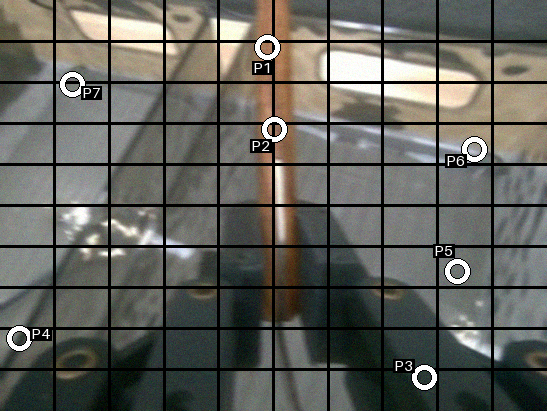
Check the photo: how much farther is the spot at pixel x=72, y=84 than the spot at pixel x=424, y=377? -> In this image, the spot at pixel x=72, y=84 is behind the spot at pixel x=424, y=377 by roughly 243mm.
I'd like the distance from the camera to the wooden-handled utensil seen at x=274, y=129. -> Measured from the camera, the wooden-handled utensil seen at x=274, y=129 is 93mm away.
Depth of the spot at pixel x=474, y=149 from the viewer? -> In camera coordinates, the spot at pixel x=474, y=149 has a depth of 233mm.
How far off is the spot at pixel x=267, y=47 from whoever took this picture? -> The camera sees the spot at pixel x=267, y=47 at a depth of 95mm.
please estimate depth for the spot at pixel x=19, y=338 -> The spot at pixel x=19, y=338 is at a depth of 136mm.
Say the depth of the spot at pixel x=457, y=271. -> As far as I can tell, the spot at pixel x=457, y=271 is 211mm from the camera.
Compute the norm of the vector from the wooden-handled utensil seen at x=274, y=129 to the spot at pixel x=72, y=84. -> The spot at pixel x=72, y=84 lies at a distance from the wooden-handled utensil seen at x=274, y=129 of about 273mm.
